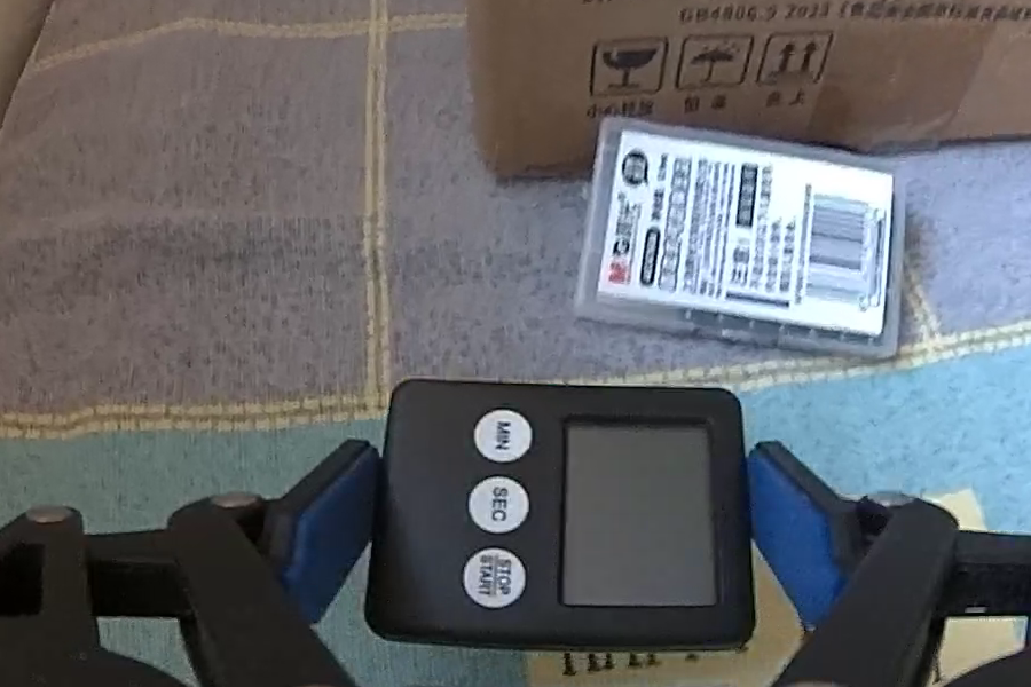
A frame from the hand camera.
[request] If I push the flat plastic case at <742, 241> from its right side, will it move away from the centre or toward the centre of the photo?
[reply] Toward the centre.
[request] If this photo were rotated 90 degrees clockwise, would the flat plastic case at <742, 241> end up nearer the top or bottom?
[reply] Bottom.
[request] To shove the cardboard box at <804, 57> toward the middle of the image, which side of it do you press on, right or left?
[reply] Right.
